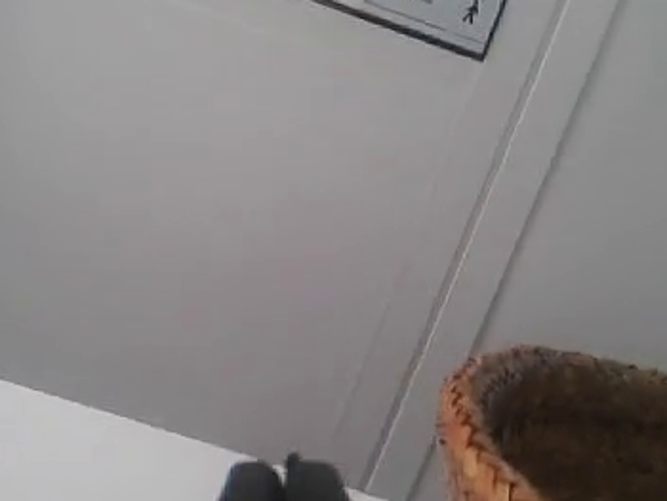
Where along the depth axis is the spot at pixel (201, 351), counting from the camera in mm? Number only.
1131
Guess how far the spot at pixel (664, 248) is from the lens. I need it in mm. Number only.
1146
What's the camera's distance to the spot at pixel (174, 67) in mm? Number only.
1079
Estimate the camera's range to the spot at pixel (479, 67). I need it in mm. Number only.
1103
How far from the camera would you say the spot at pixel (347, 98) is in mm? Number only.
1101
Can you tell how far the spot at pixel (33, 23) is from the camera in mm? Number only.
1055
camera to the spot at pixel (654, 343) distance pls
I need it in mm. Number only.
1164
